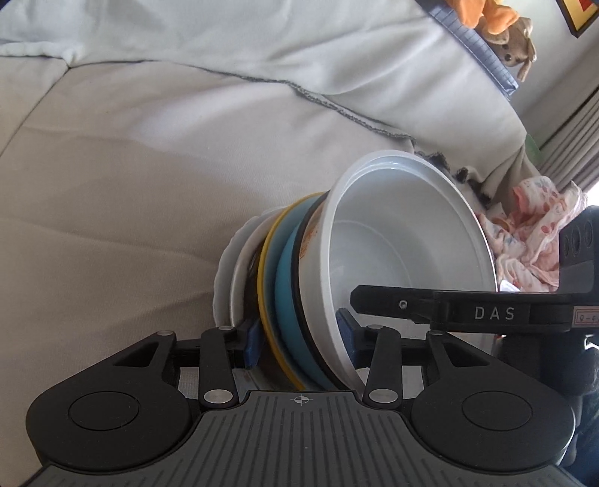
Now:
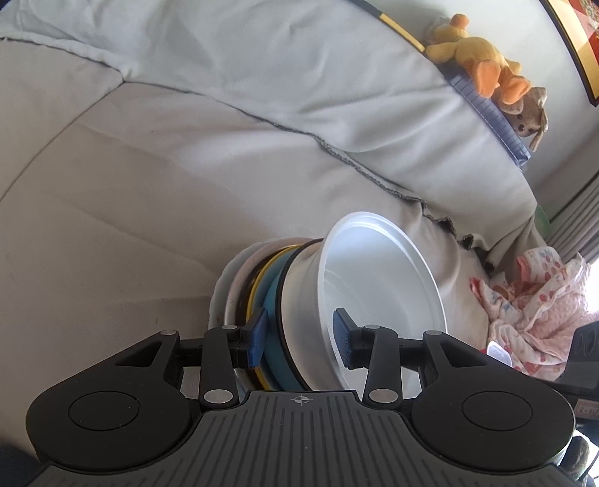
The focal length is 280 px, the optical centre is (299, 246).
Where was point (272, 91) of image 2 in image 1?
[235, 42]
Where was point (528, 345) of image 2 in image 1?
[535, 278]
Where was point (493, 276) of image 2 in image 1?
[489, 208]
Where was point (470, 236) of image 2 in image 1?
[464, 169]
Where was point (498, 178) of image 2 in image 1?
[486, 109]
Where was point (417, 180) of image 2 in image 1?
[404, 117]
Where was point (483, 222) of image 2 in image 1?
[474, 154]
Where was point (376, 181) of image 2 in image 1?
[362, 123]
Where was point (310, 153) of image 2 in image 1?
[288, 102]
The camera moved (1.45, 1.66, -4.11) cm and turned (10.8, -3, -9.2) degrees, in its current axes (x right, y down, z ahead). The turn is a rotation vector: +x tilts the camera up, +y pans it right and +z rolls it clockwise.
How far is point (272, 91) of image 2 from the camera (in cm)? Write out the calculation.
In image 1: (235, 42)
Lens distortion: too large to triangulate
Estimated depth ≈ 45.1 cm
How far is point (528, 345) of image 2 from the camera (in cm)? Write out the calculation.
In image 1: (535, 278)
Lens distortion: too large to triangulate
Estimated depth ≈ 45.2 cm
